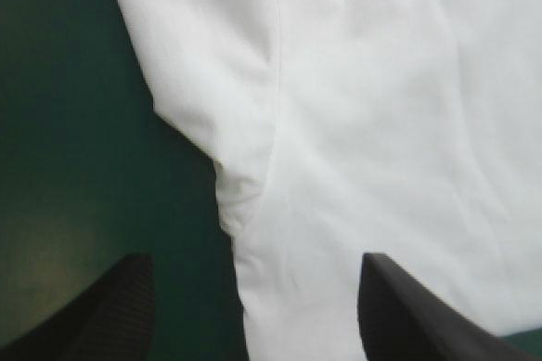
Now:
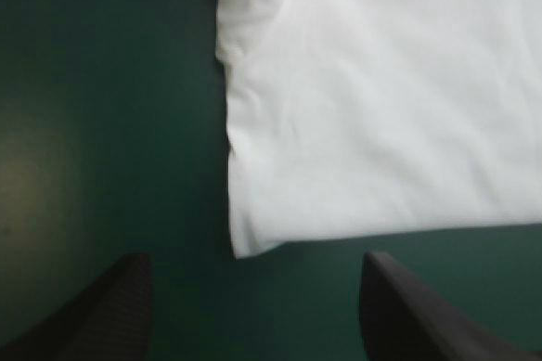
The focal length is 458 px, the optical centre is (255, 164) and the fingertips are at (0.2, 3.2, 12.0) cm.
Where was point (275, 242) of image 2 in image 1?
out of view
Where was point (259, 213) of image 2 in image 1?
out of view
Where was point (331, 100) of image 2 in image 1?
[320, 250]
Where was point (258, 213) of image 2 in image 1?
out of view
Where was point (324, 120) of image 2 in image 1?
[317, 269]
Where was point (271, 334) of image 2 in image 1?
out of view
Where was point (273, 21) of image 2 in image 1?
[261, 197]
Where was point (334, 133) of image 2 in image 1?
[327, 278]
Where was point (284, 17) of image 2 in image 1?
[269, 190]
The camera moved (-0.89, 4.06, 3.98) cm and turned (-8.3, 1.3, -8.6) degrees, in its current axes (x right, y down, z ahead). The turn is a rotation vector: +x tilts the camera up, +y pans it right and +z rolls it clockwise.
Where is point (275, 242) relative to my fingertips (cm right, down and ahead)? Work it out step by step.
Same point in image 1: out of view, so can't triangulate
Estimated depth ≈ 18.6 cm
Right of the camera = (x - centre x) × depth / focal length = (275 - 255) × 18.6 / 458 = 0.8 cm
Down from the camera = (y - centre y) × depth / focal length = (242 - 164) × 18.6 / 458 = 3.2 cm
From the fingertips = (right, down, depth) - fingertips = (0.8, 3.2, 18.6) - (0.2, 3.2, 12.0) = (0.6, 0.0, 6.6) cm
Between the fingers? no
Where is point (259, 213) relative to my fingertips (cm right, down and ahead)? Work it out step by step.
Same point in image 1: out of view, so can't triangulate
Estimated depth ≈ 18.4 cm
Right of the camera = (x - centre x) × depth / focal length = (259 - 255) × 18.4 / 458 = 0.2 cm
Down from the camera = (y - centre y) × depth / focal length = (213 - 164) × 18.4 / 458 = 2.0 cm
From the fingertips = (right, down, depth) - fingertips = (0.2, 2.0, 18.4) - (0.2, 3.2, 12.0) = (0.0, -1.2, 6.4) cm
Between the fingers? no
